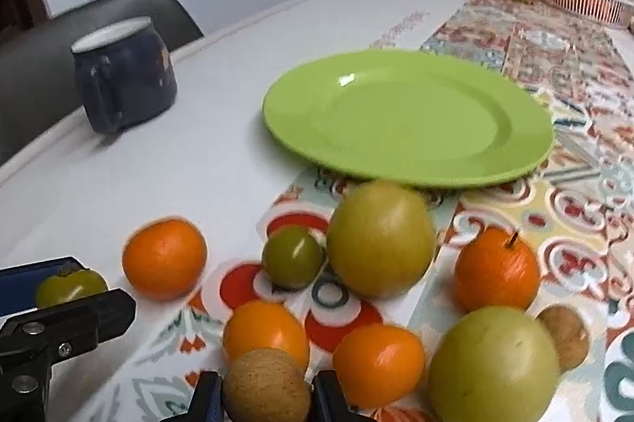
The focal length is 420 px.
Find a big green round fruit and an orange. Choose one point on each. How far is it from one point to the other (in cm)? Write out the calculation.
Big green round fruit: at (495, 374), depth: about 11.6 cm
Orange: at (165, 255), depth: about 18.5 cm
Gap in the image plane: about 12.6 cm
Depth gap = 18.5 - 11.6 = 6.9 cm
Distance = sqrt(gap in the image plane^2 + depth gap^2) = sqrt(12.6^2 + 6.9^2) = 14.4 cm
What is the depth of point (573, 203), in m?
0.213
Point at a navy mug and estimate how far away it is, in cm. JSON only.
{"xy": [124, 72], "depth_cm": 30.9}
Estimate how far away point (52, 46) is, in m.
0.420
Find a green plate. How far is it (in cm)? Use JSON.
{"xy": [420, 118], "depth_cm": 28.5}
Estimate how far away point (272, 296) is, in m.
0.200
